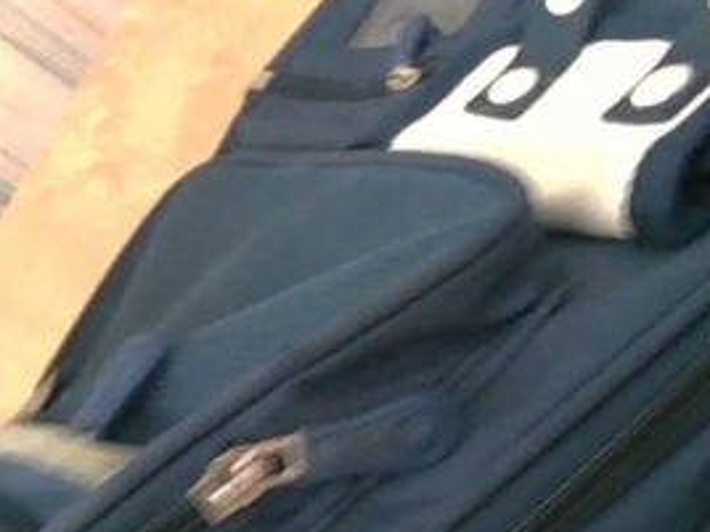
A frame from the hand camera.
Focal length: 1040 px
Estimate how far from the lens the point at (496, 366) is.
I'd say 0.197 metres.
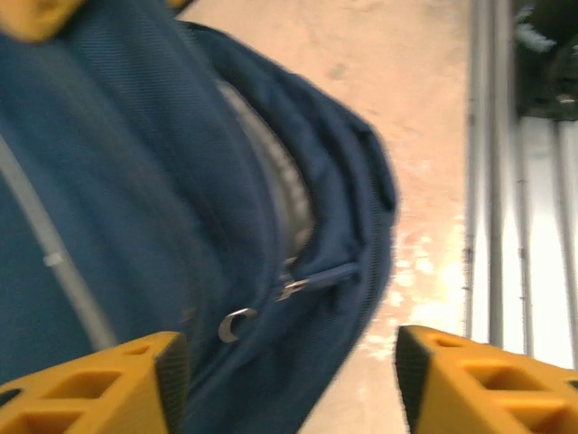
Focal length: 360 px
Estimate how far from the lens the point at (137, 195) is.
I'd say 0.148 metres.
